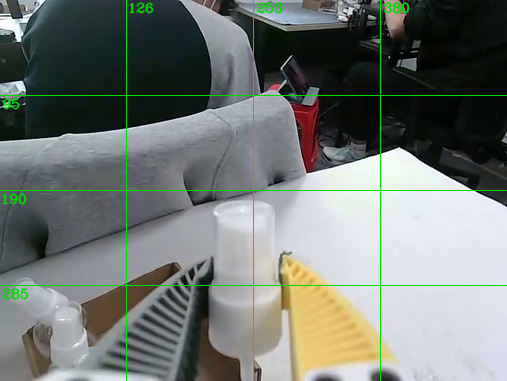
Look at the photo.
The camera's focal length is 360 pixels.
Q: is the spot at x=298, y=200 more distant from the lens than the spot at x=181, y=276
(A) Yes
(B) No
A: (A) Yes
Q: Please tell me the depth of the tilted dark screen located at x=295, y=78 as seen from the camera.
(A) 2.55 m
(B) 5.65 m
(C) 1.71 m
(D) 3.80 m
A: (C) 1.71 m
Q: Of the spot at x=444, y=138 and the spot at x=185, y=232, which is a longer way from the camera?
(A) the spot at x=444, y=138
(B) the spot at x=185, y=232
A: (A) the spot at x=444, y=138
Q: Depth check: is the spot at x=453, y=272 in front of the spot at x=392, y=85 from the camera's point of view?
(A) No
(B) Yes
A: (B) Yes
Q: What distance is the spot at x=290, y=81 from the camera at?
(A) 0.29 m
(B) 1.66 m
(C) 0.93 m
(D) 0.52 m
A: (B) 1.66 m
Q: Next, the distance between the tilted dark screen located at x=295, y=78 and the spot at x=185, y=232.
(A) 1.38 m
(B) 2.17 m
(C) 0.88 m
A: (A) 1.38 m
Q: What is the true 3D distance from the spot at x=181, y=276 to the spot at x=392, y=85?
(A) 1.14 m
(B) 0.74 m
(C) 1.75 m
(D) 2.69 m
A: (C) 1.75 m
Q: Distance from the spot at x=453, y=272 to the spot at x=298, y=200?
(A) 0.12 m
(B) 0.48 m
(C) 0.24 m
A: (C) 0.24 m
